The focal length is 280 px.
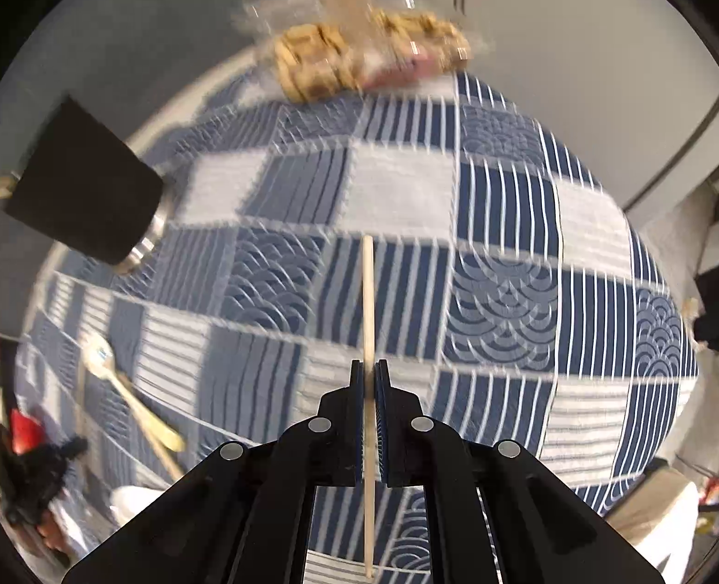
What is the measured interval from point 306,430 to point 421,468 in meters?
0.033

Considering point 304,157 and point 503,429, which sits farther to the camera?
point 304,157

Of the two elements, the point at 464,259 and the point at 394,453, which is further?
the point at 464,259

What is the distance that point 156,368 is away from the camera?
167 mm

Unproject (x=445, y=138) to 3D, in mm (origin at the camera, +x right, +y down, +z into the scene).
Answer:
(61, -110, 175)

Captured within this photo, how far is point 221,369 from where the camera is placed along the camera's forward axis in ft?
0.517

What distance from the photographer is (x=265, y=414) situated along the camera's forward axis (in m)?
0.146

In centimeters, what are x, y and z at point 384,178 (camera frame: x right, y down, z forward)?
(1.6, -7.3, 17.3)

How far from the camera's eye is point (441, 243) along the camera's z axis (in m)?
0.155

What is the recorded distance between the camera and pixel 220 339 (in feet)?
0.534

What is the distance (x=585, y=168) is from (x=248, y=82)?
34.5 cm

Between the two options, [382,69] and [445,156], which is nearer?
[445,156]

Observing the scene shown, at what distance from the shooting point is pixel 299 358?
0.152 m

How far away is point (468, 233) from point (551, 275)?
0.186 ft

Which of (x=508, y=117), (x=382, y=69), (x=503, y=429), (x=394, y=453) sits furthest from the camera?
(x=382, y=69)

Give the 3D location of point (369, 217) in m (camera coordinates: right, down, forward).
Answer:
(0.006, -0.045, 0.167)

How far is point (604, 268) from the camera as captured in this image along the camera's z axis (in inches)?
5.26

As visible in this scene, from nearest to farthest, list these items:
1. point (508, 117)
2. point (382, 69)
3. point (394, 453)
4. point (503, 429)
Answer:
point (394, 453) < point (503, 429) < point (508, 117) < point (382, 69)

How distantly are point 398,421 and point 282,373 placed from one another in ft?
0.298

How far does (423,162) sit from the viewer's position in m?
0.172

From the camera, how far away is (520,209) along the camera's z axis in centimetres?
15.3

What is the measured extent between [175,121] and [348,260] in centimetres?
31.3

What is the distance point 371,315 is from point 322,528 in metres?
0.131
